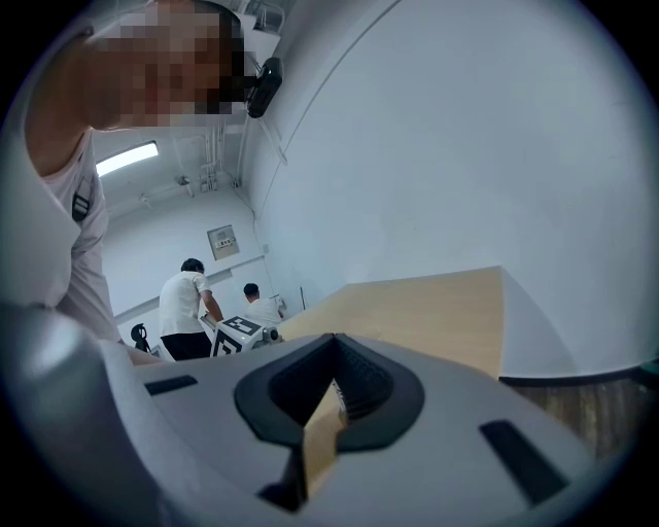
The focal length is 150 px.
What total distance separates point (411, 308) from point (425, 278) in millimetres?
261

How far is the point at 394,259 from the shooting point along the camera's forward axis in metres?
0.838

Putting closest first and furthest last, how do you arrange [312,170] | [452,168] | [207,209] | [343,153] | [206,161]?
[452,168] < [343,153] < [312,170] < [206,161] < [207,209]

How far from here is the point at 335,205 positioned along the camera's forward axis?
1026 millimetres

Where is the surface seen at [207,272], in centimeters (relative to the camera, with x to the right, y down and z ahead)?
(-197.7, 15.3, 210.3)

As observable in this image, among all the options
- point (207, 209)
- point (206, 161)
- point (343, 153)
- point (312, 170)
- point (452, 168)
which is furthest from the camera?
point (207, 209)

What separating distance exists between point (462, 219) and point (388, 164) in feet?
1.391

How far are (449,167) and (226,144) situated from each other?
8.531 feet

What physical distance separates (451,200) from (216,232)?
9.665 feet

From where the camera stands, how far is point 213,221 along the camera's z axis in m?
2.201

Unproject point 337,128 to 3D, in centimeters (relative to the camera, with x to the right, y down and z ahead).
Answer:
(3.6, -80.9, 76.3)

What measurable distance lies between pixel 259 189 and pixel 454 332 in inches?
94.78

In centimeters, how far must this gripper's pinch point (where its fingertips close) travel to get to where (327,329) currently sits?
57.9

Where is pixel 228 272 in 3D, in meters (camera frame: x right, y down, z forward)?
(-1.711, 0.159, 2.304)

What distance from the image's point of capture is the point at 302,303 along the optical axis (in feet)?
7.134

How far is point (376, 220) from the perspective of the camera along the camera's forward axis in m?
0.840

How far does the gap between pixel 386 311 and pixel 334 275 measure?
2.546 ft

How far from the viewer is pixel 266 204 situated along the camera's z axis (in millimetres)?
1929

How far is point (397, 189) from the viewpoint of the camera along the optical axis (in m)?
0.680

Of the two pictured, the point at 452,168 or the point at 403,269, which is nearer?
the point at 452,168

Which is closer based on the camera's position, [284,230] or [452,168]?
[452,168]

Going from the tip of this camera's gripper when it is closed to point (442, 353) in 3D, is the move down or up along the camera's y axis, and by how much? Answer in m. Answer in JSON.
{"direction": "down", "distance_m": 0.160}

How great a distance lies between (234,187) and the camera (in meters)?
2.400

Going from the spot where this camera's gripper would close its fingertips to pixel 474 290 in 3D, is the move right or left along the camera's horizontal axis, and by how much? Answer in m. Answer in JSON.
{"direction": "right", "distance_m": 0.502}

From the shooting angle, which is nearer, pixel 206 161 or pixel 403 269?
pixel 403 269

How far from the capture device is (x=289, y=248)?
1.817m

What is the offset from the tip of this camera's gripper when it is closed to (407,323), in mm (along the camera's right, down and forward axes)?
(255, 147, 354)
